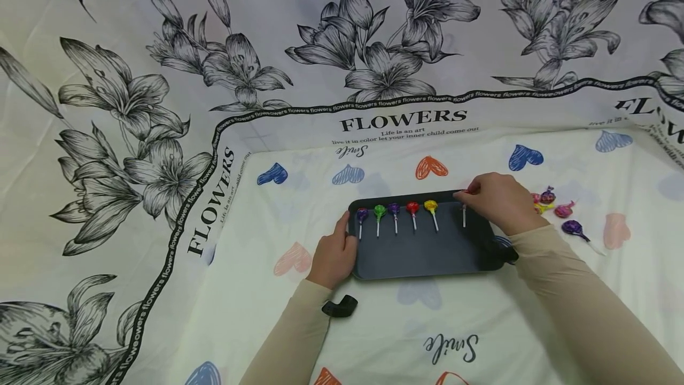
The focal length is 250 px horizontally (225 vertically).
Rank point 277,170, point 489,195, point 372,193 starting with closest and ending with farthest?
point 489,195
point 372,193
point 277,170

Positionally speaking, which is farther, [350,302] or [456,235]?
[456,235]

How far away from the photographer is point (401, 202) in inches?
21.90

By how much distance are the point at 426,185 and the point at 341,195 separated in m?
0.203

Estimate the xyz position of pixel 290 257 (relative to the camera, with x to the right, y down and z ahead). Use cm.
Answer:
(-12.1, 15.0, 52.2)

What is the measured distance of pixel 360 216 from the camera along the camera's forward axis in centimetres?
54.0

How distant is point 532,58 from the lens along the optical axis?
44.9 cm

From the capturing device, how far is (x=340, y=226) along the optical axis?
0.485 metres

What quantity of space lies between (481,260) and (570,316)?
139mm

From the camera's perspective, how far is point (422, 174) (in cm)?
60.7

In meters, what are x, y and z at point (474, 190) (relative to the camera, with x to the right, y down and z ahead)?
(0.238, -0.004, 0.476)

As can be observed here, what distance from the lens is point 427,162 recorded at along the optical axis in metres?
0.625

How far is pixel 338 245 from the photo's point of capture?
0.452 m

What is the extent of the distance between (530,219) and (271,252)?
0.473 metres

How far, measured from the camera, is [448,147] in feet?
2.093

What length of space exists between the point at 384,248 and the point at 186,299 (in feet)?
1.283

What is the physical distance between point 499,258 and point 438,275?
108 mm

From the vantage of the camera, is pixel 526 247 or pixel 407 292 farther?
pixel 407 292

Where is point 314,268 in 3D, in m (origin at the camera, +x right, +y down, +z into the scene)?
(-0.061, 0.151, 0.447)

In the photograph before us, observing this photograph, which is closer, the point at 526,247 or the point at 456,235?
the point at 526,247

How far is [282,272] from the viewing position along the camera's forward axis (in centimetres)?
50.7

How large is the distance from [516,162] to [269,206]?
59.5 centimetres

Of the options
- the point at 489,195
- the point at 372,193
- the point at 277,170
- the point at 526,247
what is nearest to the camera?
the point at 526,247
